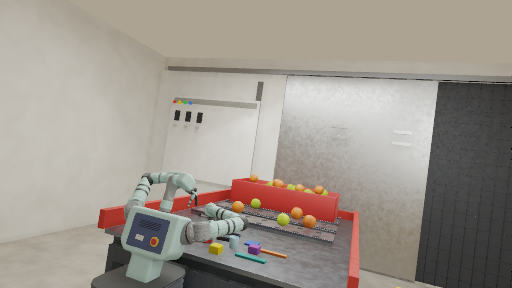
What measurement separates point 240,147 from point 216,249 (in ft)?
10.853

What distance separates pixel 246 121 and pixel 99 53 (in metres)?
2.561

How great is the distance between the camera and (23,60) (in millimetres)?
3488

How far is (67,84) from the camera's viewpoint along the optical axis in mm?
4033

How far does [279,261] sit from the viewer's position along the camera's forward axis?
5.948ft

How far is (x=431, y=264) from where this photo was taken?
4.012 meters

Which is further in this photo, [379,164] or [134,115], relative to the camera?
[134,115]

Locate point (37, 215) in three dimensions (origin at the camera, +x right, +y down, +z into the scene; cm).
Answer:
(-296.9, 97.1, 386.4)

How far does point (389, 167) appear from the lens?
4.274m

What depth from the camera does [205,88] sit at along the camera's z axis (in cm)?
542.0

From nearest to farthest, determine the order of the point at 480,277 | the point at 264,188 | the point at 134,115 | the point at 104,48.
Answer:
the point at 264,188 < the point at 480,277 < the point at 104,48 < the point at 134,115

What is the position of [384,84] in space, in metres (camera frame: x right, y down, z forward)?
(1.984, -0.919, 4.391)

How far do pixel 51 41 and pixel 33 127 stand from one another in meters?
1.159

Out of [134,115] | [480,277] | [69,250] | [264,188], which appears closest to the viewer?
[264,188]

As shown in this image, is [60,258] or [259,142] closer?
[60,258]

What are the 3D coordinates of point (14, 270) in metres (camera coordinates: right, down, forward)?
(-2.473, 1.295, 2.912)

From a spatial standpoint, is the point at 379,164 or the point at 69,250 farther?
the point at 379,164

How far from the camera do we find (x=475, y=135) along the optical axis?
3.954 meters

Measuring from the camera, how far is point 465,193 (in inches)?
155.27

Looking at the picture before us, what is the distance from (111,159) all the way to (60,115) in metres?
1.158

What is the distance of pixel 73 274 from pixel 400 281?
13.768 ft

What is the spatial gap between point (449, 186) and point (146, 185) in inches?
160.67

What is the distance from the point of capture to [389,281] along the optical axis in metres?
4.037
